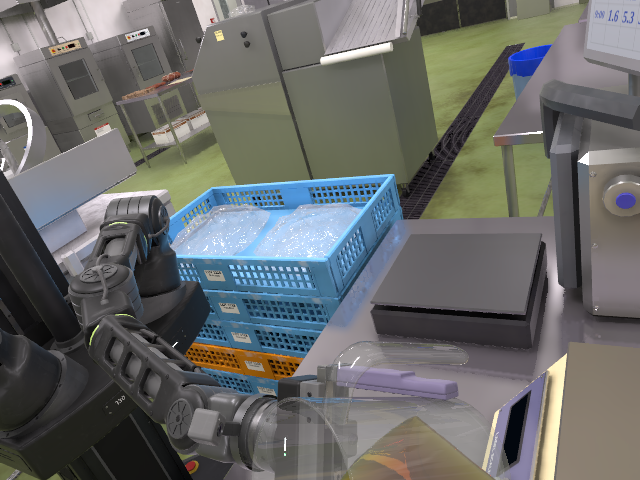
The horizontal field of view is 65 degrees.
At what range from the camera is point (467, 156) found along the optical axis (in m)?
3.750

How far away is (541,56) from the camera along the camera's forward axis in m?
3.694

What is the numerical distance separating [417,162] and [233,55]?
4.691 ft

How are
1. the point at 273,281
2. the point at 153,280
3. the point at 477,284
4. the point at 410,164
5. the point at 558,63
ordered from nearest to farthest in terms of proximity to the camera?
1. the point at 477,284
2. the point at 153,280
3. the point at 273,281
4. the point at 558,63
5. the point at 410,164

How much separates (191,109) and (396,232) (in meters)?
7.991

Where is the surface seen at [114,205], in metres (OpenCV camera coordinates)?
(-0.416, -0.070, 1.007)

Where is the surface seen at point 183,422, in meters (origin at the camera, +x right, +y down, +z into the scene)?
(-0.135, 0.181, 0.493)

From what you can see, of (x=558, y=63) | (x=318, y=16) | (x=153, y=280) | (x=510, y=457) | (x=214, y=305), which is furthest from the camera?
(x=318, y=16)

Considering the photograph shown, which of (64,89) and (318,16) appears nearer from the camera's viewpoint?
(318,16)

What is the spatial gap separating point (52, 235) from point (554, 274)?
1408mm

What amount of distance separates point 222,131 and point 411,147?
1.402 m

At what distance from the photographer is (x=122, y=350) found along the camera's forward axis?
0.620m

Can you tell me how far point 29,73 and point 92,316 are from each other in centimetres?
721.1

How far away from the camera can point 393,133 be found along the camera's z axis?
312.2 cm

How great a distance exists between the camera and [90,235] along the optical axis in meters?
1.615

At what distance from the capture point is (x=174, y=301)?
1033mm

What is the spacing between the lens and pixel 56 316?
96.7cm

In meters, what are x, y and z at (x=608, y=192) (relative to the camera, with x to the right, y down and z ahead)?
(0.402, -0.066, 0.695)

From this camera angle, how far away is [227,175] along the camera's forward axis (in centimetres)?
501.1

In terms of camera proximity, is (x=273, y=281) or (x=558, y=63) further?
(x=558, y=63)

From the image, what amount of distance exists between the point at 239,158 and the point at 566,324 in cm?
318.5

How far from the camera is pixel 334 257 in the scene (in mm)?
1102

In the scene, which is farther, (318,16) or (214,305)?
(318,16)
